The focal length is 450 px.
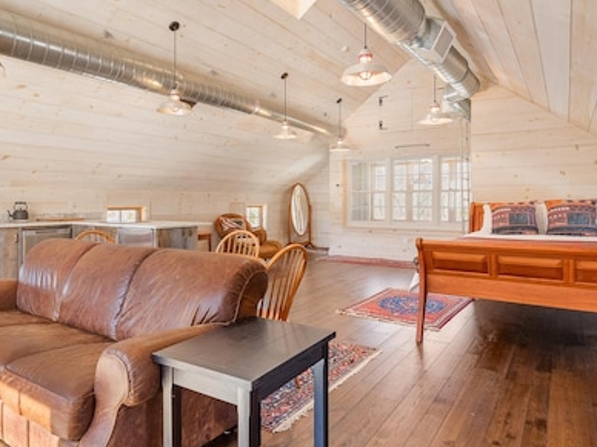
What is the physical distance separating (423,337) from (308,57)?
138 inches

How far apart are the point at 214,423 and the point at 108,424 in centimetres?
58

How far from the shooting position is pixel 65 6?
11.1 ft

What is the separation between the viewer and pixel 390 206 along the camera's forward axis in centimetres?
834

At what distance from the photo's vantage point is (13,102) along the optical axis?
13.4 feet

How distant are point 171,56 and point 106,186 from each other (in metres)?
2.75

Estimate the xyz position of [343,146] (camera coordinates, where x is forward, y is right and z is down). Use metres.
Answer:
(6.88, 0.66, -1.17)

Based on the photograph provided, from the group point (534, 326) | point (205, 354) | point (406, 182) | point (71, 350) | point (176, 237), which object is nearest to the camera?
point (205, 354)

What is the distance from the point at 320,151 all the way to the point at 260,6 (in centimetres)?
465

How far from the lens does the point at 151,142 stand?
5.84m

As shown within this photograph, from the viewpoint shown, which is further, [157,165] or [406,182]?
[406,182]

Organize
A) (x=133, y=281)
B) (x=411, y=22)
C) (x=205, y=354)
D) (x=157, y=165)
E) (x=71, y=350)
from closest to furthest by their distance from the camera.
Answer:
1. (x=205, y=354)
2. (x=71, y=350)
3. (x=133, y=281)
4. (x=411, y=22)
5. (x=157, y=165)

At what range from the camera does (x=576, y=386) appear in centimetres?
288

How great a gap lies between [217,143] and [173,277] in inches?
187

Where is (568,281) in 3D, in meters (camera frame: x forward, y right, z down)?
(3.30, 1.87, 0.41)

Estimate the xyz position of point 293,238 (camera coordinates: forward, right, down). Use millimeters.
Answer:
(10223, -158, 347)

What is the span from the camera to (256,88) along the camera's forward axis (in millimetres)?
5668

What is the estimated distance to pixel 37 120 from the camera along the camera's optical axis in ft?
14.7

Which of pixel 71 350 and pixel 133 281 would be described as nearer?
pixel 71 350

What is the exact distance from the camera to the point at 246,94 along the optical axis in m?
5.53

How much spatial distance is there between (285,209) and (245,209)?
1185 mm

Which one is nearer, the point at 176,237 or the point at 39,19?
the point at 39,19

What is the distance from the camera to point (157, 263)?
91.7 inches
